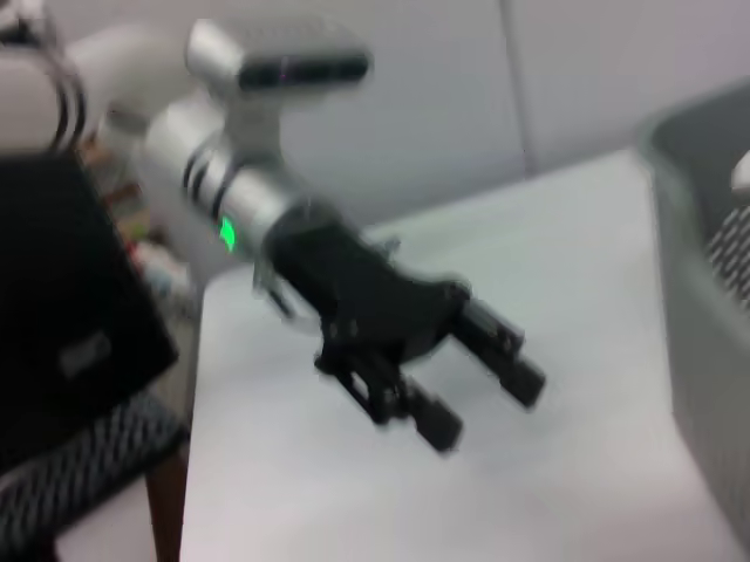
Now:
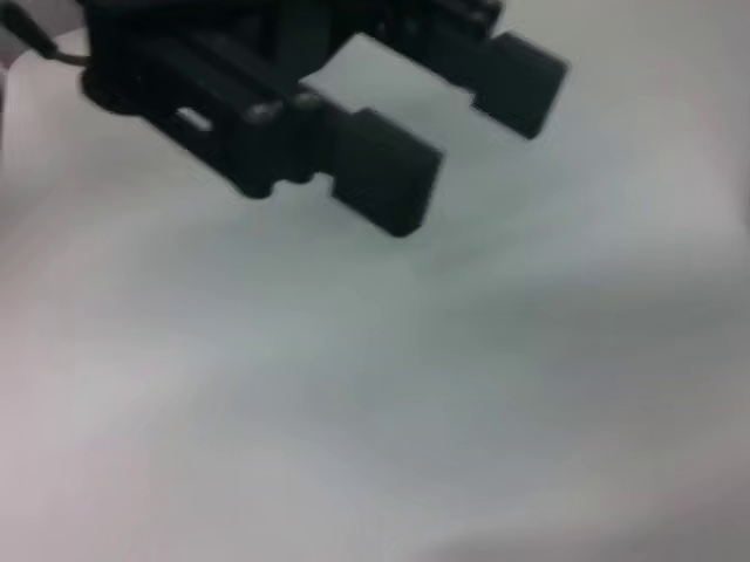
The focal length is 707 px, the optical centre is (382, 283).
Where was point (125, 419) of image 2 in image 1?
[283, 533]
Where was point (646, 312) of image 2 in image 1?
[609, 486]
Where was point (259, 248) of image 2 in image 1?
[370, 429]
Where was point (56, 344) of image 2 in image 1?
[240, 483]
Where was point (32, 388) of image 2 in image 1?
[224, 510]
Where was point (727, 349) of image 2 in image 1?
[654, 511]
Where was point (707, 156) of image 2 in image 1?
[657, 390]
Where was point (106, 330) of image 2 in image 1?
[271, 476]
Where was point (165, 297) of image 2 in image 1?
[309, 458]
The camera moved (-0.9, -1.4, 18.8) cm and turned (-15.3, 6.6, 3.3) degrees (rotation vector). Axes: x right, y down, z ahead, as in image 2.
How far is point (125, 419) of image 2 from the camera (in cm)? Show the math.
Match in image 1: (283, 533)
Lens distortion: small
Corrected for the turn = (283, 533) rotated by (15.3, -6.6, -3.3) degrees = (215, 345)
Disparity in x = 215 - 125 = 90 px
Pixels from centre = 215 - 382 = -167 px
Depth = (focal length · move right - pixels from centre · move ahead) / disparity = (707 · (-0.9) - (-167) · 18.8) / 90 = (-636.3 - (-3139.6)) / 90 = 2503.3 / 90 = 27.8 cm
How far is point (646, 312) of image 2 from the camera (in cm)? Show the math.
Match in image 1: (609, 486)
Lens distortion: small
Corrected for the turn = (609, 486) rotated by (15.3, -6.6, -3.3) degrees = (520, 279)
Disparity in x = 520 - 646 = -126 px
Pixels from centre = 520 - 382 = 138 px
Depth = (focal length · move right - pixels from centre · move ahead) / disparity = (707 · (-0.9) - 138 · 18.8) / (-126) = (-636.3 - 2594.4) / (-126) = -3230.7 / (-126) = 25.6 cm
